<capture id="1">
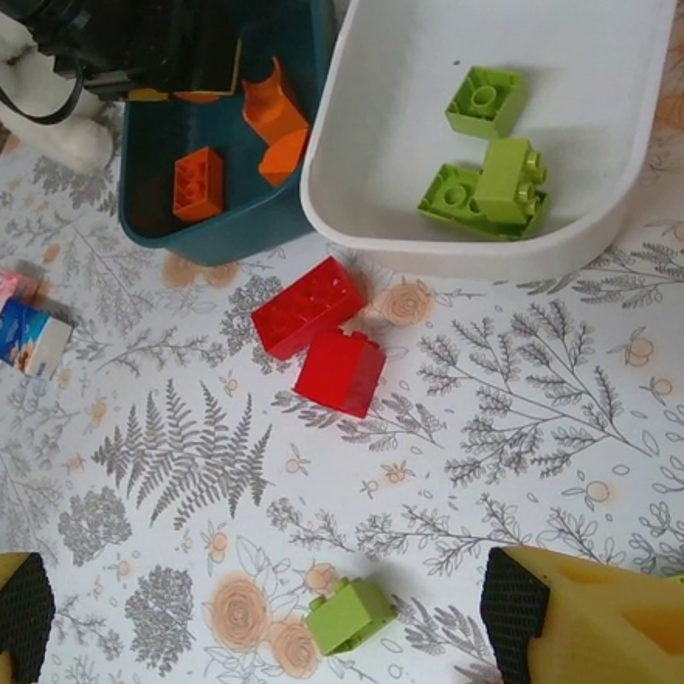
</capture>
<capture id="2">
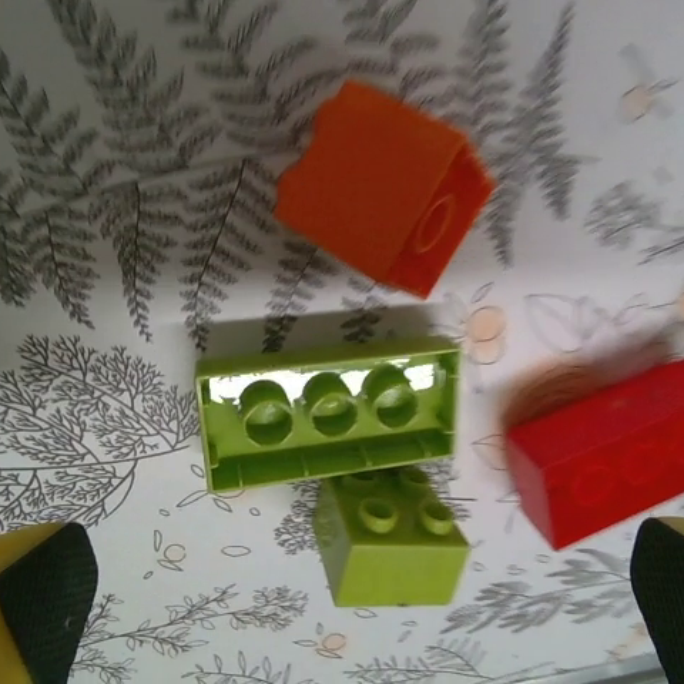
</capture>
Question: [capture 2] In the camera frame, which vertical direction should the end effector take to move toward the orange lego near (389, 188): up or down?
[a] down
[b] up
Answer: b

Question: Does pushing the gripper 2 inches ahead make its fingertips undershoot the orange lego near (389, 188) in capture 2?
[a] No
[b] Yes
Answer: a

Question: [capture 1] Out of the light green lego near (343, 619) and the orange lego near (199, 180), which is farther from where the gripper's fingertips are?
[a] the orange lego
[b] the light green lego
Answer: a

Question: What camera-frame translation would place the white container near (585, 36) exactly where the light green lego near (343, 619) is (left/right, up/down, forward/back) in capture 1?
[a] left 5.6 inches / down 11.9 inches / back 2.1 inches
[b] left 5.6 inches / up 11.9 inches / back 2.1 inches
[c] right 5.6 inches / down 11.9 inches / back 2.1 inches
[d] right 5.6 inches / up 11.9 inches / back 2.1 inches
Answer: a

